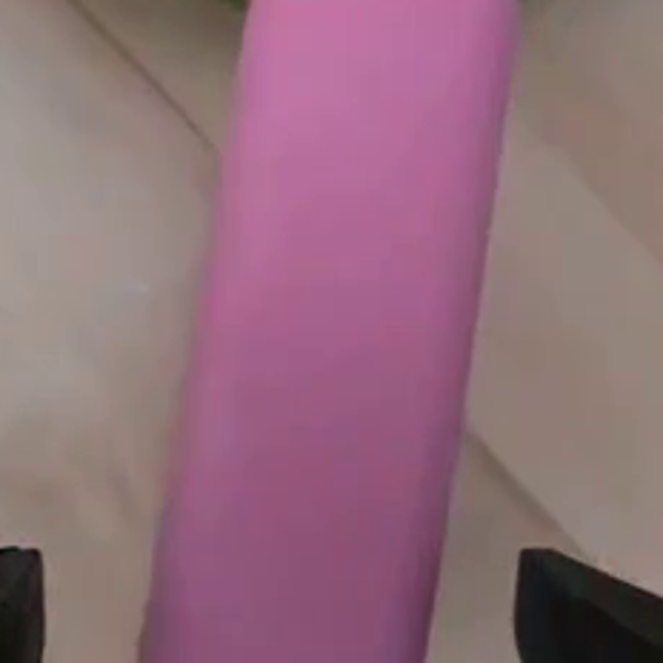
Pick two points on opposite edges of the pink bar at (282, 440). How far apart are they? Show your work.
Physical size ≈ 2.6 cm
Endpoints: (183, 424), (454, 468)
Apparent size = sqrt((454 - 183)^2 + (468 - 424)^2) = 275 px
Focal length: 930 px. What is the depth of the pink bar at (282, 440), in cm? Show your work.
Distance from the camera = focal length * physical size / apparent size = 930 * 2.6 / 275 = 8.8 cm
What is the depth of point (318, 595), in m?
0.087
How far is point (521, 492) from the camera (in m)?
0.167
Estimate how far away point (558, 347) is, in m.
0.167
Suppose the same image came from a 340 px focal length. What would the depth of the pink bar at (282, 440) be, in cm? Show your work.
Distance from the camera = focal length * physical size / apparent size = 340 * 2.6 / 275 = 3.2 cm
